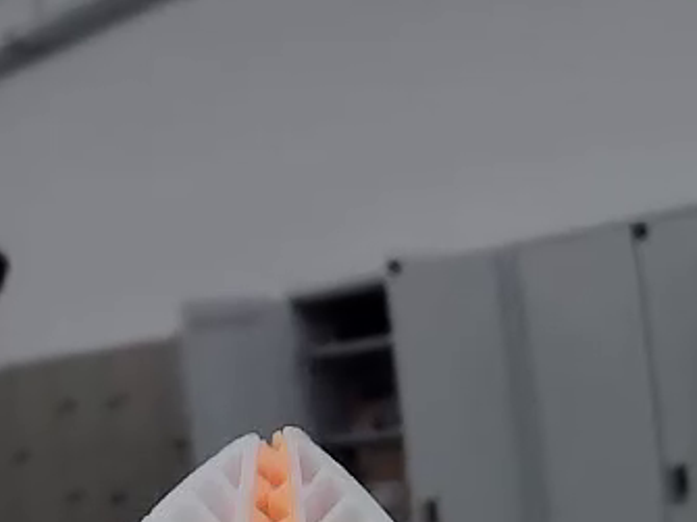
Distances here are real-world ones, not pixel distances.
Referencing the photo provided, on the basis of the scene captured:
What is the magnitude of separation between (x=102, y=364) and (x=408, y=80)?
1855mm

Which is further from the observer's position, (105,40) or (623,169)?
(105,40)

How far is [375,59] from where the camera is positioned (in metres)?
4.839

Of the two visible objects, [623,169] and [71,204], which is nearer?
[623,169]

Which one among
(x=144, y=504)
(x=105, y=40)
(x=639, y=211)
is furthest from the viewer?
(x=105, y=40)

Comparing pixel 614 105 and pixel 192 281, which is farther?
pixel 192 281

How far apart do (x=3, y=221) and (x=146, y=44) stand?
1.395m

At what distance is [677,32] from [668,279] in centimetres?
100.0

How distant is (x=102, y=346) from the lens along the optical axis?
5.614m

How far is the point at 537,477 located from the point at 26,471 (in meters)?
2.676

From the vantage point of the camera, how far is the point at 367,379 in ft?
15.300

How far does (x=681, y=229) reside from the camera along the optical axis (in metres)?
3.642

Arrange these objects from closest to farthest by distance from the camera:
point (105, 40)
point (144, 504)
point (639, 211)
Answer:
point (639, 211) → point (144, 504) → point (105, 40)

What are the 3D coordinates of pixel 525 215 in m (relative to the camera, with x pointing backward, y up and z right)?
(-4.388, 0.176, 0.683)

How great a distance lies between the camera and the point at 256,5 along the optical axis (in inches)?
206.53

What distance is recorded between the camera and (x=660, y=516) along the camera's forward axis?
3.630m

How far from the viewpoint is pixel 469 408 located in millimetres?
3873

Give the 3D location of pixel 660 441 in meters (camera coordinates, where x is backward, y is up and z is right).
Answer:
(-3.653, -0.595, 1.048)

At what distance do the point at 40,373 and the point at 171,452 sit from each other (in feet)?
3.162

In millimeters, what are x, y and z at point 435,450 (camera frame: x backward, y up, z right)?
(-3782, -626, 294)

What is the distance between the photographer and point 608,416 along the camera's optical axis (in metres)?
3.783

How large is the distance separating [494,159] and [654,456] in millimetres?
1398

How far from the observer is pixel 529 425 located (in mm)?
3961
